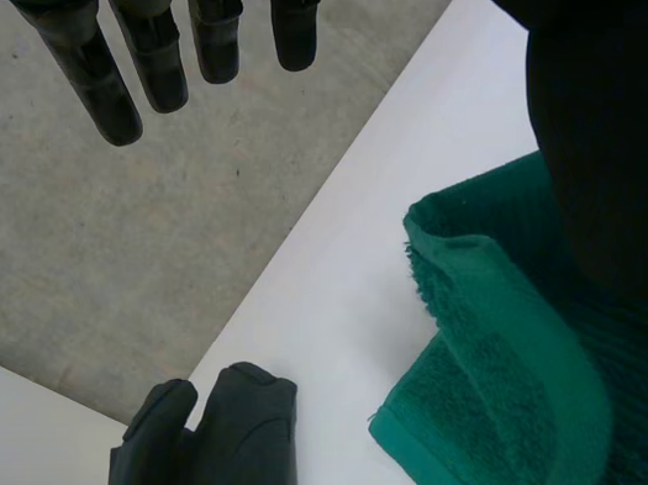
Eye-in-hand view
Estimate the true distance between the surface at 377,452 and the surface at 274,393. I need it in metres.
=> ~0.112 metres
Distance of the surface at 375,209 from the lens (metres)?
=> ~0.436 metres
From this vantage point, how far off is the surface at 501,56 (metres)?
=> ~0.402 metres
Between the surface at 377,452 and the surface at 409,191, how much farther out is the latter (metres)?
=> ~0.152 metres
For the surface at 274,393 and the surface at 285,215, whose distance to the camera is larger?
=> the surface at 285,215
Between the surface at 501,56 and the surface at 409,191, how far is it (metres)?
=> ~0.136 metres
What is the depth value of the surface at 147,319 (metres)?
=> ~0.615 metres
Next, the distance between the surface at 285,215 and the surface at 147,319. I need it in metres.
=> ~0.223 metres
